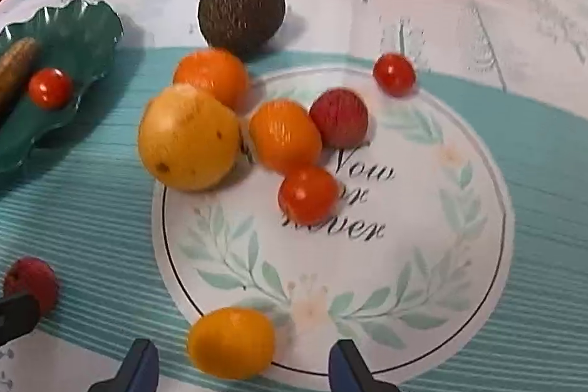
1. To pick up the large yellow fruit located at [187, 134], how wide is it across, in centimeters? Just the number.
5.1
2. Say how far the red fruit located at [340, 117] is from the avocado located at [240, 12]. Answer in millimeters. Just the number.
102
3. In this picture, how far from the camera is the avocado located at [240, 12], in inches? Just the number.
8.5
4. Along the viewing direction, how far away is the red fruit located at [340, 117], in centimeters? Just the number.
18.9
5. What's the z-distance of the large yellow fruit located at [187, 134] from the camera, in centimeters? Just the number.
16.9
